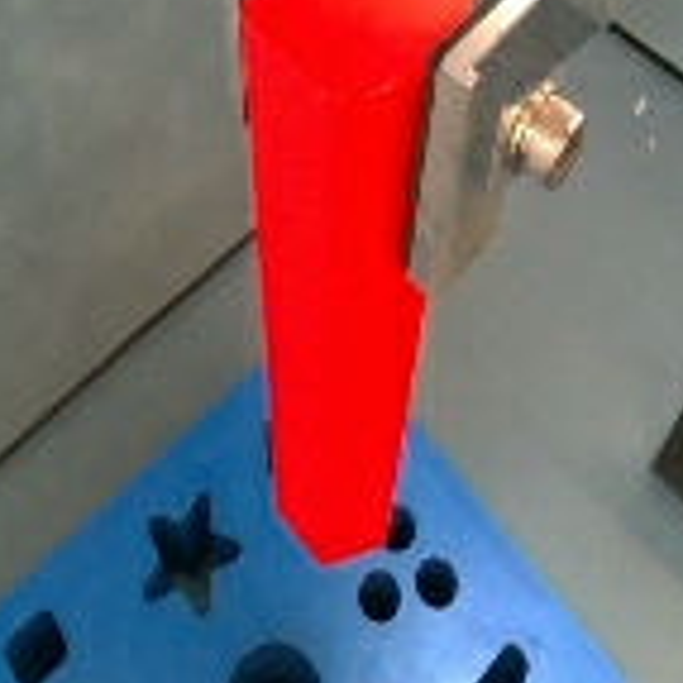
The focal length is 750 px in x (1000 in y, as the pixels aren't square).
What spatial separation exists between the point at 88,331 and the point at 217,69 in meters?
0.147

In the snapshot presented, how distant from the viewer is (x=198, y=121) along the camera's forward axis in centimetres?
46.2

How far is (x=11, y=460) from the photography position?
418mm

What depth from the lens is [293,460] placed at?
214 mm

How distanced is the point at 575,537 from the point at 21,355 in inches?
12.39

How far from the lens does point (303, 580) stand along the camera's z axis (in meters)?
0.342

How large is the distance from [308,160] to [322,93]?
0.045ft

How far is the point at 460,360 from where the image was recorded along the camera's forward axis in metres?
0.460

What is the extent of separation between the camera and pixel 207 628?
331 mm

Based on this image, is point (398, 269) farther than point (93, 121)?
No

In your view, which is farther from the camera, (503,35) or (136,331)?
(136,331)

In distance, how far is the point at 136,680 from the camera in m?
0.319

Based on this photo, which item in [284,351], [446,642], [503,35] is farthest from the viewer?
[446,642]

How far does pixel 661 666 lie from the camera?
382 millimetres

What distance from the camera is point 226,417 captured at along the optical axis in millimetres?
379

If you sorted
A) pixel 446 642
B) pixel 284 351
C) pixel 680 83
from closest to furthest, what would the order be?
pixel 284 351 < pixel 446 642 < pixel 680 83

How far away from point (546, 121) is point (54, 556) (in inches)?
11.60

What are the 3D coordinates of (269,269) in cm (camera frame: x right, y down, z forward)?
(-1.6, -1.2, 16.7)

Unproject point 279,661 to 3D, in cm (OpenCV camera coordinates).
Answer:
(-2.9, 10.9, 34.3)

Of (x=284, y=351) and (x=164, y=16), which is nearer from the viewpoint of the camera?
(x=284, y=351)

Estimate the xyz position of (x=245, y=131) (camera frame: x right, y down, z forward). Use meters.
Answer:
(-0.062, -0.103, 0.482)

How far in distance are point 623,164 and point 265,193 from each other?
17.66 inches

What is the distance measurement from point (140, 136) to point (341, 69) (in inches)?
13.64
